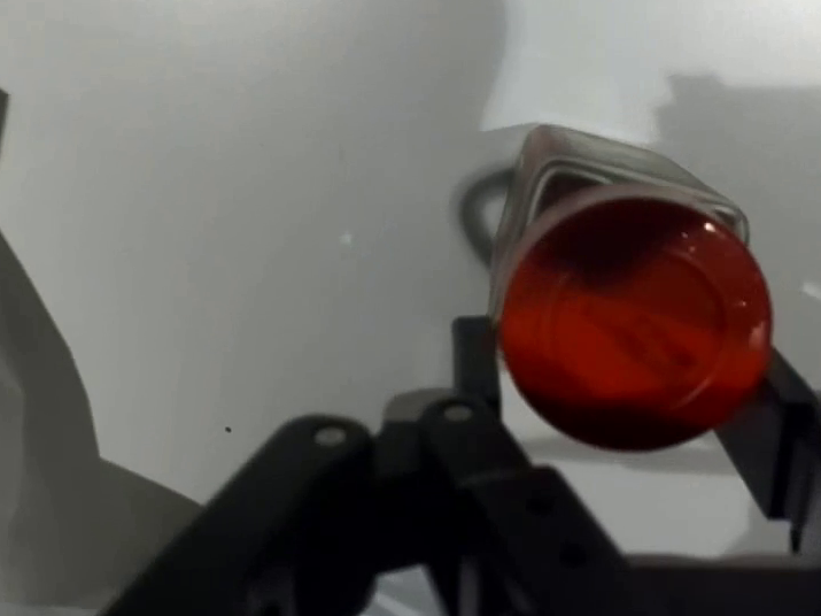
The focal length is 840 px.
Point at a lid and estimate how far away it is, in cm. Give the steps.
Pixel: (635, 315)
Edges: (500, 317), (769, 317)
Apparent size = 769 - 500 = 269 px
Physical size: about 4.3 cm
Depth = focal length * physical size / apparent size = 840 * 4.3 / 269 = 13.4 cm
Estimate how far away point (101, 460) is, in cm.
27.7
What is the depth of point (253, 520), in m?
0.100
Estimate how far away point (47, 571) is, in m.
0.290
